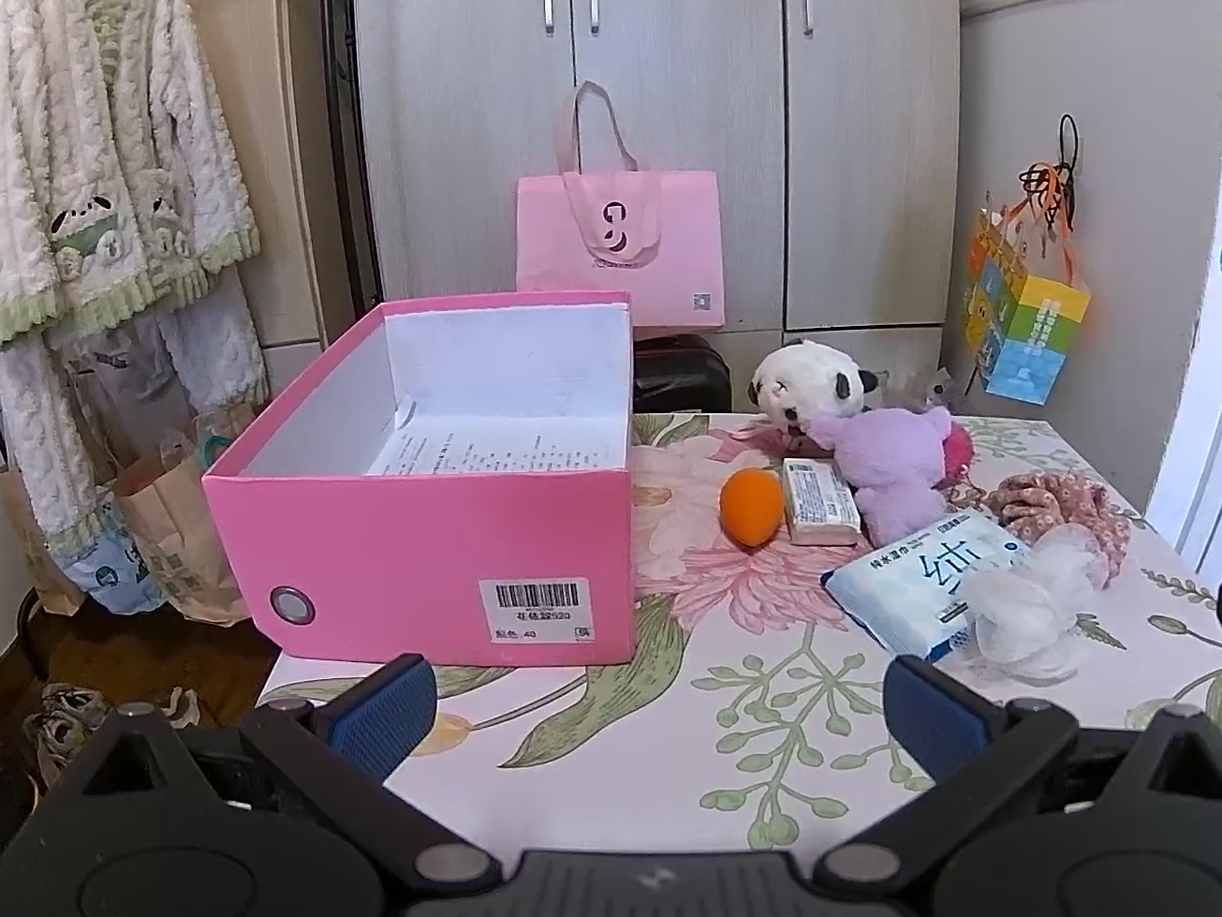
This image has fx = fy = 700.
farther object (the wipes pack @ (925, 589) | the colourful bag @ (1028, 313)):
the colourful bag
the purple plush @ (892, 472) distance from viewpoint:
42 cm
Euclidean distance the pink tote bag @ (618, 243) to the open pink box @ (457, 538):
82 cm
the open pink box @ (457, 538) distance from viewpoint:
29 cm
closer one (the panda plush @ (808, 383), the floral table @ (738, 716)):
the floral table
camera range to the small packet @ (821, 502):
42 cm
